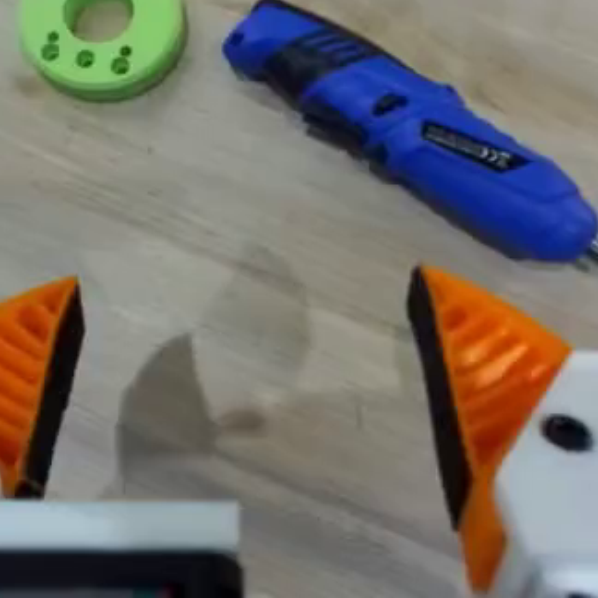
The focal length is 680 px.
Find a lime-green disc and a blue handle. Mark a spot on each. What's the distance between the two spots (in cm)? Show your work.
Lime-green disc: at (104, 71), depth ~ 35.6 cm
Blue handle: at (392, 115), depth ~ 32.7 cm
Offset across the image ~ 14.8 cm
Depth offset = 35.6 - 32.7 = 2.9 cm
Distance = sqrt(offset across the image**2 + depth offset**2) = sqrt(14.8**2 + 2.9**2) = 15.1 cm
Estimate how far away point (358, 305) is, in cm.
34.9
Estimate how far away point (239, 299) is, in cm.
35.1
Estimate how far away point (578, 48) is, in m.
0.376
